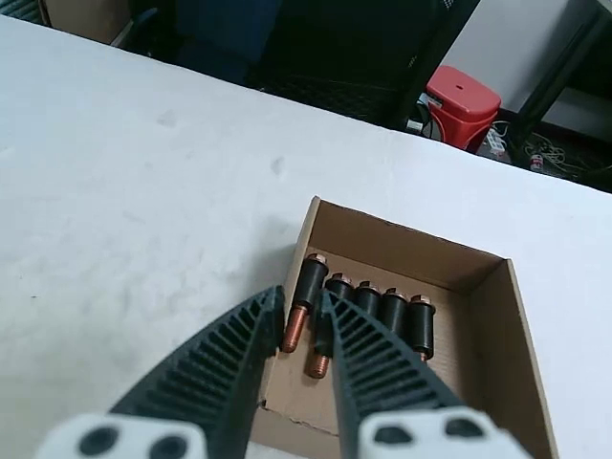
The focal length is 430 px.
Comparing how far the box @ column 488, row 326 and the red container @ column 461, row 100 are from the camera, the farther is the red container.
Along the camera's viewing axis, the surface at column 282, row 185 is 0.376 metres out.
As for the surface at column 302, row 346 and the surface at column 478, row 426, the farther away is the surface at column 302, row 346.
